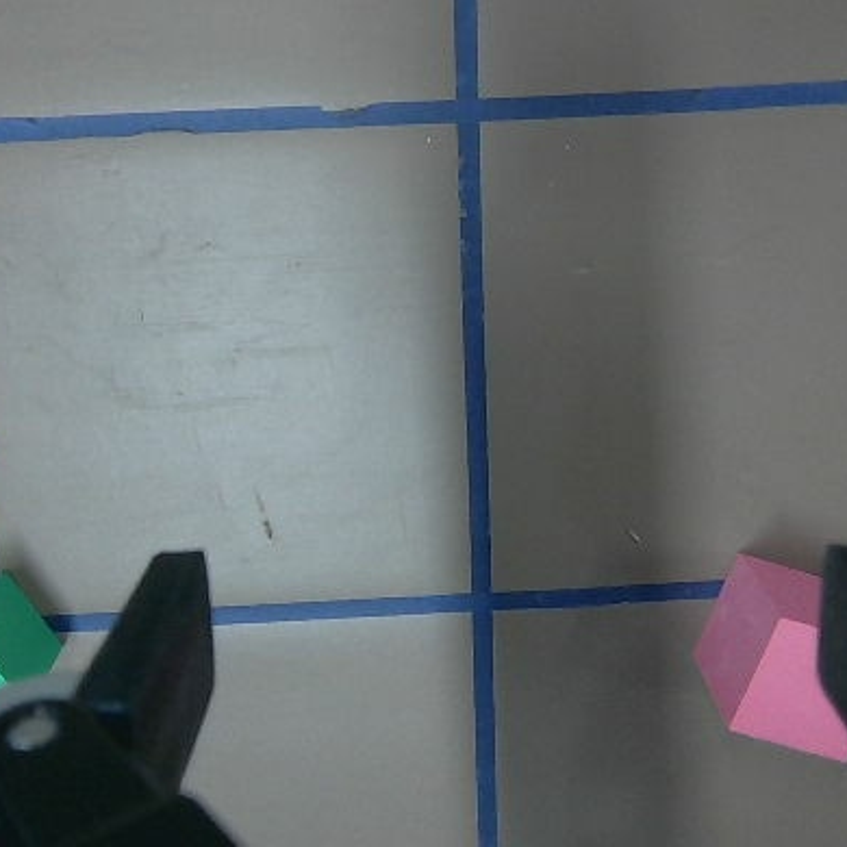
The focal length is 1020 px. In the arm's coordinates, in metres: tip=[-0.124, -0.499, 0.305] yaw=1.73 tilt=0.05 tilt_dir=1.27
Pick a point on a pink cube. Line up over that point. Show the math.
Pink cube: at (759, 646)
Going straight down, the gripper lands at: (453, 256)
Offset right in the image: about 0.131 m
Offset up in the image: about -0.172 m
Image right, in the arm's axes = (cos(yaw), sin(yaw)) = (cos(1.73), sin(1.73)) = (-0.159, 0.987)
Image up, in the arm's axes = (-sin(yaw), cos(yaw)) = (-0.987, -0.159)
Move = offset right * image right + offset up * image up = 0.131 * (-0.159, 0.987) + (-0.172) * (-0.987, -0.159) = (0.149, 0.157) m
Goal = tip + move = (-0.124, -0.499) + (0.149, 0.157) = (0.025, -0.342) m
Length of the move = sqrt(0.149^2 + 0.157^2) = 0.216 m
Lined up already (within 0.02 m)? 0.216 >= 0.02, so no
